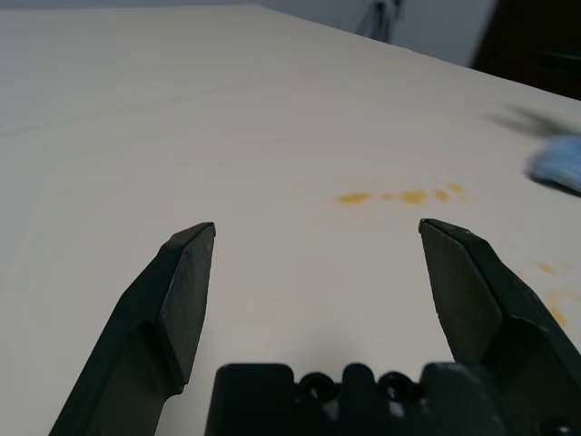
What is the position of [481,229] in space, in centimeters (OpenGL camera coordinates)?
(16.3, -0.8, -30.4)

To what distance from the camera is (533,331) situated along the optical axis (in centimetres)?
7.3

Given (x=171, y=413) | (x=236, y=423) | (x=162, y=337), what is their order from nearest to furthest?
1. (x=236, y=423)
2. (x=162, y=337)
3. (x=171, y=413)

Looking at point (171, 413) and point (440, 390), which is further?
point (171, 413)

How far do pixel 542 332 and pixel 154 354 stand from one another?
0.271ft

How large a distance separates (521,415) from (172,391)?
8.0 cm

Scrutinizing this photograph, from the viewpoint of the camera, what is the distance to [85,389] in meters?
0.06

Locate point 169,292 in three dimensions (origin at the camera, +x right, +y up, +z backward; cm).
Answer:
(-2.8, -1.7, -8.3)

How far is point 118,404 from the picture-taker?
67mm

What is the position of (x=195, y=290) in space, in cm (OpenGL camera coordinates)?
(-2.7, -2.0, -10.2)

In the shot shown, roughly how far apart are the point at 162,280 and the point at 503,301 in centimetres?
7.8

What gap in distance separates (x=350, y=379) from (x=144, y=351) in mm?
45

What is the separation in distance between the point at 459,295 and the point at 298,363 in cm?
10.6

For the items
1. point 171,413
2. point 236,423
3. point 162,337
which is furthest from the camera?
point 171,413

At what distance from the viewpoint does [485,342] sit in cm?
8.3

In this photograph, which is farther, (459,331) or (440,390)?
(459,331)

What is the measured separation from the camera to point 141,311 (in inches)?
3.04

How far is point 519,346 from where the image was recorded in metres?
0.08

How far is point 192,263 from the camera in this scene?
0.10 m

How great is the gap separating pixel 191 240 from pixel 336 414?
63mm

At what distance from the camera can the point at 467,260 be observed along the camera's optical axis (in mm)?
94

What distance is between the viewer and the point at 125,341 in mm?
71
